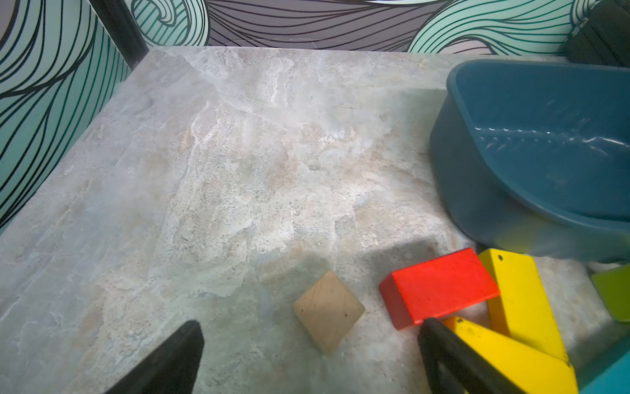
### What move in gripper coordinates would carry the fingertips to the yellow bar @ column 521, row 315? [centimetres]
Go 12.6 centimetres right, 2.9 centimetres down and 2.6 centimetres forward.

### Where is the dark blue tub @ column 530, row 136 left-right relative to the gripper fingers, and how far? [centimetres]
Something like 22.8 centimetres right.

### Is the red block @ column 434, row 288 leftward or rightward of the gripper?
Right!

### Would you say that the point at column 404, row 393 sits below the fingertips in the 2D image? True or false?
True.

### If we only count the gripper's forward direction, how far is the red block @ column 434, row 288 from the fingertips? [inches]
1.1 inches in the pointing direction.

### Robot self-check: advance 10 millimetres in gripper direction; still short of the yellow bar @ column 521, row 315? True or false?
True

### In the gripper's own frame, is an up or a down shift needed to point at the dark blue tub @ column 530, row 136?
It's up.

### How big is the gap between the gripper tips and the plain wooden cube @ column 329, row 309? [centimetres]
Estimated at 2.4 centimetres.

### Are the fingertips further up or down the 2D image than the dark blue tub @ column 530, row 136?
The fingertips are further down in the 2D image.

